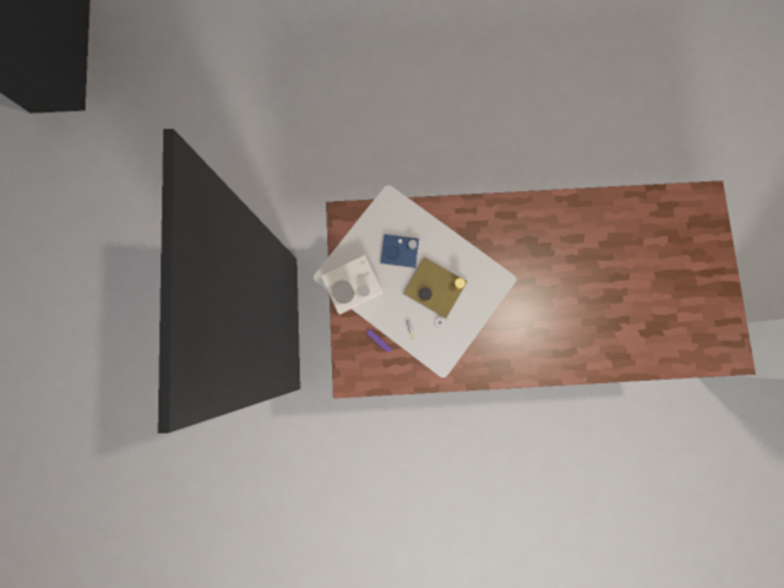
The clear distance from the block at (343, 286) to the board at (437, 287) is 2.1 inches.
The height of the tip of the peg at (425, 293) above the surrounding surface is 0.3 inches.
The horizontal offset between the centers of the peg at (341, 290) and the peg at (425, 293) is 8.3 inches.
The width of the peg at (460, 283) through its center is 1.0 inches.
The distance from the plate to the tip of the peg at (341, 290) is 2.2 inches.
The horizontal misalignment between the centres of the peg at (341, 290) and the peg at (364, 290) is 2.1 inches.
